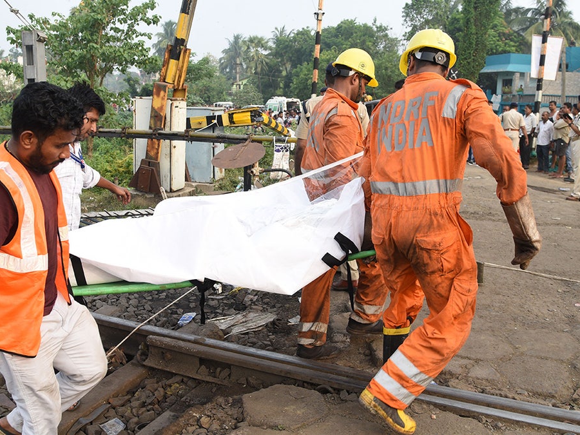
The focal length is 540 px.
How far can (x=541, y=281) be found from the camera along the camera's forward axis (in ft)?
18.8

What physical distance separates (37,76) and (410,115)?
4.99 meters

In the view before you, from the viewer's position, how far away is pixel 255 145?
236 inches

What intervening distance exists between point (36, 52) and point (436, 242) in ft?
17.3

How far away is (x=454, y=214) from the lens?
2791mm

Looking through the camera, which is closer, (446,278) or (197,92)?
(446,278)

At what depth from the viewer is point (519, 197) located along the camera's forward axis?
2647mm

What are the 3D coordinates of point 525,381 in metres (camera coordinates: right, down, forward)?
(1.55, 1.08, 3.62)

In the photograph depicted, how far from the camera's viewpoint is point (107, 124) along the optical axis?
17243 mm

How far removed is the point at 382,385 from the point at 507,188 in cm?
115

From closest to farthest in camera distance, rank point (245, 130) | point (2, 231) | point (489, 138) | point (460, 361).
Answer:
1. point (2, 231)
2. point (489, 138)
3. point (460, 361)
4. point (245, 130)

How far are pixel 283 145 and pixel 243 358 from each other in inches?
263

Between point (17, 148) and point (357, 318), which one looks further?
point (357, 318)

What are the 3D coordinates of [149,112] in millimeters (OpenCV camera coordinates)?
(-2593, -1934, 9754)

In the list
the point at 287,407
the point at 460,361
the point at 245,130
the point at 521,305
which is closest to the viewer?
the point at 287,407

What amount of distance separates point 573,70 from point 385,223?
138 ft

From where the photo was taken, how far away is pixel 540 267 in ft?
20.8

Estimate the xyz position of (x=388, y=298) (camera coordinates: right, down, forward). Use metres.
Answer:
(0.93, 0.77, 5.19)

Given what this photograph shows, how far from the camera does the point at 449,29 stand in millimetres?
43425

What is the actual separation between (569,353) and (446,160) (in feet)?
7.14

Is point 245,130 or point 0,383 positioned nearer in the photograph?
point 0,383

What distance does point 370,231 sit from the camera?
3463 mm

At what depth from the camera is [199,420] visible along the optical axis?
3070 mm
